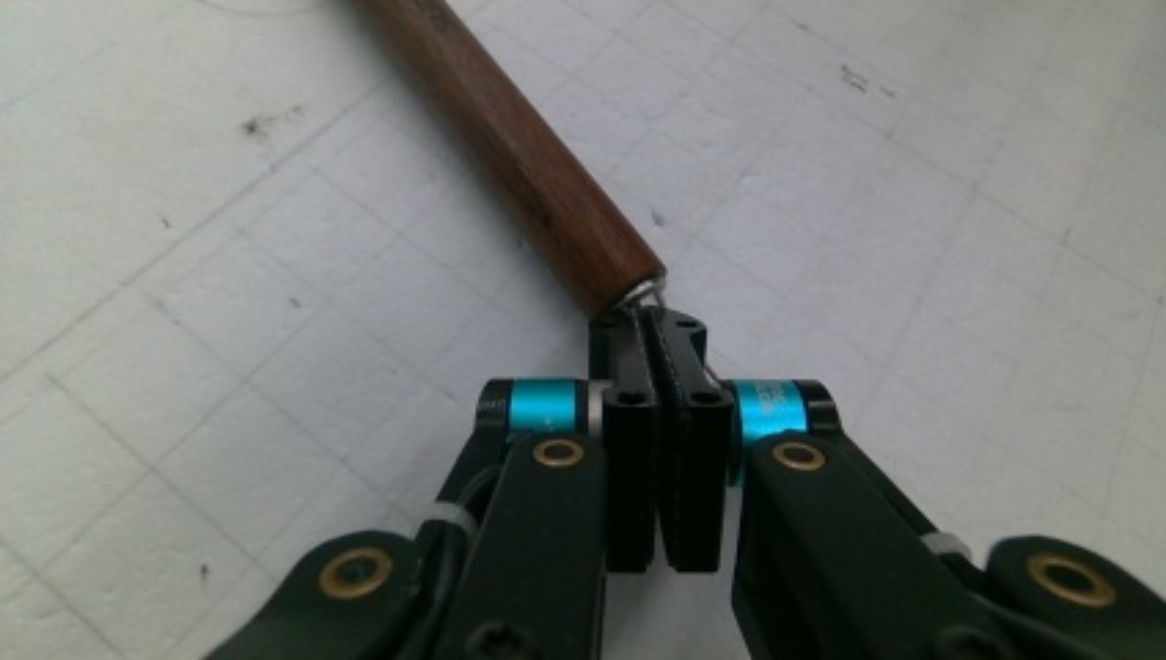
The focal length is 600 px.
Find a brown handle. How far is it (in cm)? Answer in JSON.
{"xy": [584, 240], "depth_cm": 9.5}
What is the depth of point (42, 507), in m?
0.093
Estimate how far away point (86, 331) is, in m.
0.105
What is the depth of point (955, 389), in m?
0.122
